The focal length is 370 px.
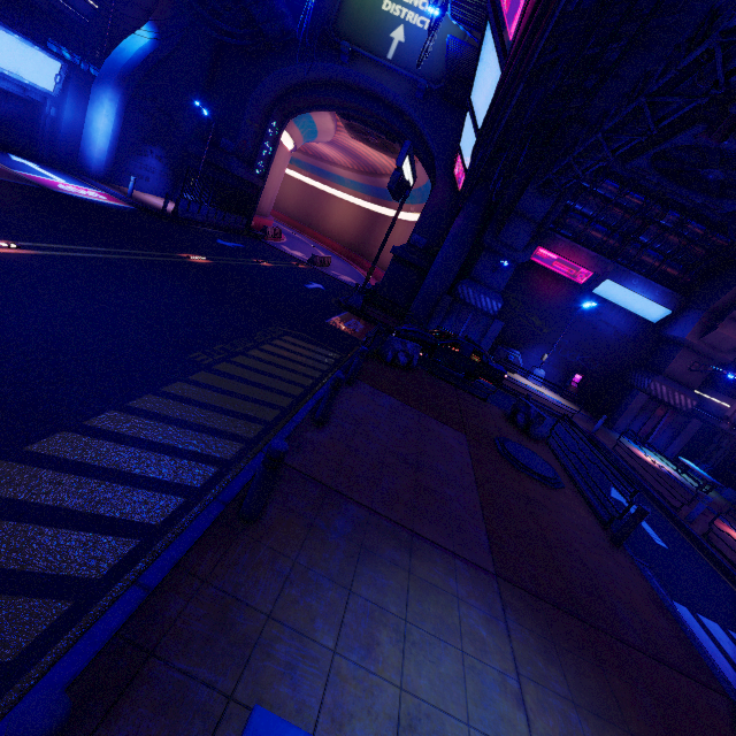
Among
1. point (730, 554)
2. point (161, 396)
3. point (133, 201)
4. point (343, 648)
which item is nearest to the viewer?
point (343, 648)

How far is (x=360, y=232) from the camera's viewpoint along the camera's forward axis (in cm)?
5369

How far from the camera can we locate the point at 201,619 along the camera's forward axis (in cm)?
321

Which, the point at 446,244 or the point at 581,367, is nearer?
the point at 446,244

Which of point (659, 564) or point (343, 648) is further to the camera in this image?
point (659, 564)

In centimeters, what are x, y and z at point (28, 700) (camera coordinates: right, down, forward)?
(-149, 146, 161)

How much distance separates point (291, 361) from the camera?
388 inches

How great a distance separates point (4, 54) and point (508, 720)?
2609 centimetres

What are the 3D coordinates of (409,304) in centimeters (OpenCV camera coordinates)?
(283, -431, 2483)

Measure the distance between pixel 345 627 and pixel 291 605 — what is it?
60 centimetres

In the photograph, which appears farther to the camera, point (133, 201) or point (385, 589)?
point (133, 201)

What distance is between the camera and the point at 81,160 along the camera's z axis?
19.4 m

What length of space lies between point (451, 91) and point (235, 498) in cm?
2413

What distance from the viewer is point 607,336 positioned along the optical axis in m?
24.7

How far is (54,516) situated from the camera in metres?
3.61

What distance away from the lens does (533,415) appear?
43.2 feet

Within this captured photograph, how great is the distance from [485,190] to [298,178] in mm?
49909

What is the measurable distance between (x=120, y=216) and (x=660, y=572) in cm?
2184

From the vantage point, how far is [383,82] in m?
22.3

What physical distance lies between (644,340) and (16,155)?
36.4 meters

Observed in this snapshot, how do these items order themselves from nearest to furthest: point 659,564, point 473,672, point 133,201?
point 473,672 < point 659,564 < point 133,201

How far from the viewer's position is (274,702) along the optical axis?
2916 mm

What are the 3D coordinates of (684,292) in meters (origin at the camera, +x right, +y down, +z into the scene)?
(19.57, -4.65, 22.73)
